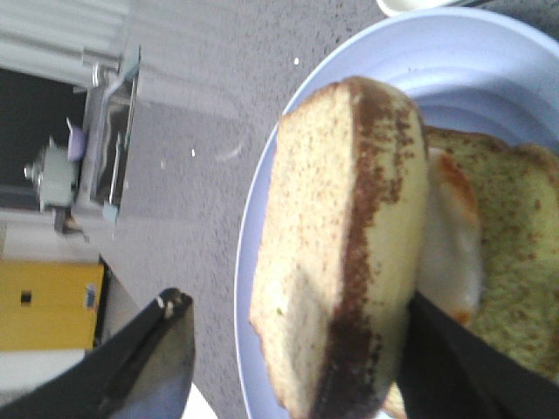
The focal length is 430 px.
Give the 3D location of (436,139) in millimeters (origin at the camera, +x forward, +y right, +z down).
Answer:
(155, 57, -22)

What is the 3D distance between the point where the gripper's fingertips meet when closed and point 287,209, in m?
0.040

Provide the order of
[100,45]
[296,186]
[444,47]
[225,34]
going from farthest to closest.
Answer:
[100,45] → [225,34] → [444,47] → [296,186]

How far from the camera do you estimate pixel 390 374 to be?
0.097 meters

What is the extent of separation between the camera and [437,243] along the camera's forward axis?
0.129 meters

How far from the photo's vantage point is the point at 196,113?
489 millimetres

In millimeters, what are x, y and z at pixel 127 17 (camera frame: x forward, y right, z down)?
(1092, -377, -457)

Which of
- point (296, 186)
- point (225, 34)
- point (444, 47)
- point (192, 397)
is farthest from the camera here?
point (225, 34)

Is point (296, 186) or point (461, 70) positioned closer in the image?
point (296, 186)

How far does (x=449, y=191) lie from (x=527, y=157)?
0.078 ft

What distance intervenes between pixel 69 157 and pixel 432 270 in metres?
1.726

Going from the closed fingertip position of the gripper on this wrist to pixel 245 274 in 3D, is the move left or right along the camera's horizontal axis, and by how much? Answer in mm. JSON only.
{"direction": "left", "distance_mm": 23}

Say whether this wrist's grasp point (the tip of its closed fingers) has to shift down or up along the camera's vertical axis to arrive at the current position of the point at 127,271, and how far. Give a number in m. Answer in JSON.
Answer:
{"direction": "down", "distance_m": 0.084}

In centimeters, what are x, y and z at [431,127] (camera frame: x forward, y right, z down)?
(16.3, 5.9, -2.7)

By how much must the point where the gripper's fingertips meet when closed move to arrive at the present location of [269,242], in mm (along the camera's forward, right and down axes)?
(51, -6, -15)

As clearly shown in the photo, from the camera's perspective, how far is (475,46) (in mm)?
154

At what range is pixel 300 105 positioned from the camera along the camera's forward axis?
150 millimetres

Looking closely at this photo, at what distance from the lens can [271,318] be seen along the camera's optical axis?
0.482 ft

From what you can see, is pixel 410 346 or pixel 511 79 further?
pixel 511 79

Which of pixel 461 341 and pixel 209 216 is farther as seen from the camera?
pixel 209 216

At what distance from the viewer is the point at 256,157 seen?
1.124 feet

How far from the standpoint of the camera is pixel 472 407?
0.066 meters

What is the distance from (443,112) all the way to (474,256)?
84 millimetres

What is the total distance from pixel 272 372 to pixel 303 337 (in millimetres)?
35

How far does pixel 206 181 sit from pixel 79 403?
0.372m

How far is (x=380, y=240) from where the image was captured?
3.59 inches

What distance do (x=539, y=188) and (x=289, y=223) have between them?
73 mm
